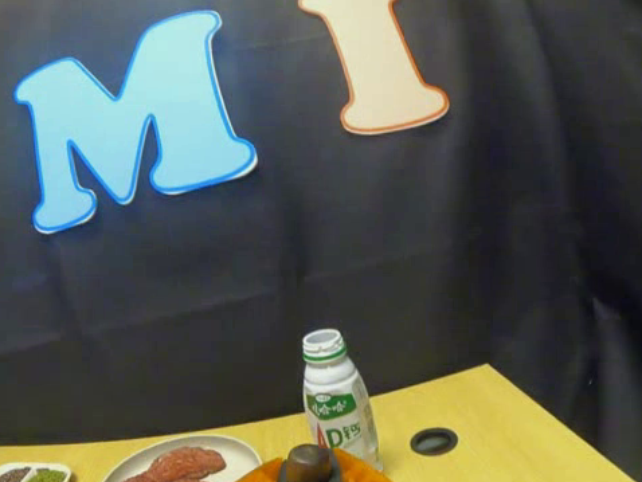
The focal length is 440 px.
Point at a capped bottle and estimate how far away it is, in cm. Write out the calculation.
Position in the image: (339, 398)
Edges: (305, 410), (368, 396)
Apparent size = √((368 - 305)² + (410 - 396)²) = 65 px
Physical size ≈ 5.8 cm
Depth = focal length × physical size / apparent size = 440 × 5.8 / 65 = 39.3 cm
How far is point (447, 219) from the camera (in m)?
0.61
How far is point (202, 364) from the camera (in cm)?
62.7
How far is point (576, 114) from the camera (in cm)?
53.4
